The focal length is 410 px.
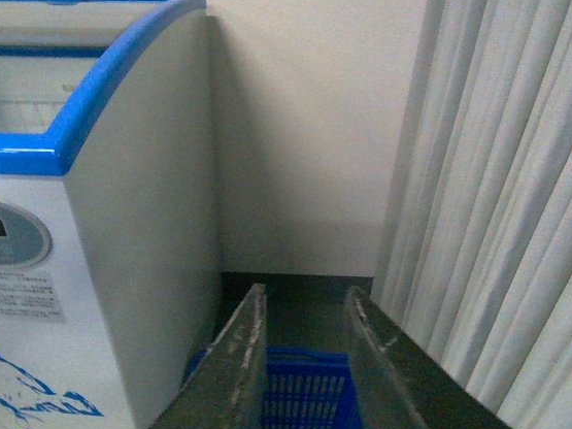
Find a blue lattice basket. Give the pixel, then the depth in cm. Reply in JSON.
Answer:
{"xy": [300, 408], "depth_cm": 77.2}

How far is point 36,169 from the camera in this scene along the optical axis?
312 mm

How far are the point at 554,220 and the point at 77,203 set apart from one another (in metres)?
0.399

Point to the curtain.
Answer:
(516,162)

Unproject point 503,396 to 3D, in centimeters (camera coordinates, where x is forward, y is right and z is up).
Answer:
(44.1, 22.9, -19.2)

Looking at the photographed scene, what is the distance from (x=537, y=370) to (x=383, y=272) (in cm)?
63.6

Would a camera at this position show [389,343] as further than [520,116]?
No

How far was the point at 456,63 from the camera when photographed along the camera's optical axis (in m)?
0.553

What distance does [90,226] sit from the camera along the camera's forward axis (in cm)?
35.9

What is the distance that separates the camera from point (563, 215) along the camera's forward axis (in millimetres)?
339

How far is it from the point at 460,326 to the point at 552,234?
0.664 feet

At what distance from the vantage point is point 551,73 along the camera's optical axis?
0.358 meters

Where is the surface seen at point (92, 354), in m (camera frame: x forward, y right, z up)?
(0.423, -0.204, -0.147)

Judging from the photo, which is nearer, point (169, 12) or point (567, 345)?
point (567, 345)

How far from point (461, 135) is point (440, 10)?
0.253 metres

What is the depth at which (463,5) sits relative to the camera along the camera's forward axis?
1.727ft

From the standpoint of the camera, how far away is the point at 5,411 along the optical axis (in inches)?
19.10

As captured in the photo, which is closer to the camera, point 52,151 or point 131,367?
point 52,151

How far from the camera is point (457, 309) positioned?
54.7cm
